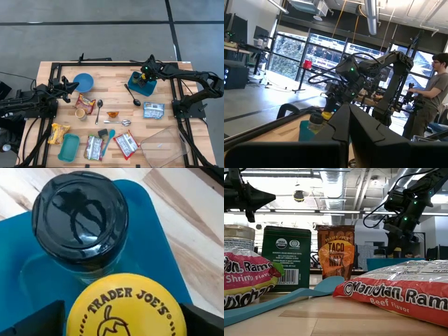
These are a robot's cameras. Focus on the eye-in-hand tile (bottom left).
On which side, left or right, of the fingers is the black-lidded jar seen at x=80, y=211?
Left.

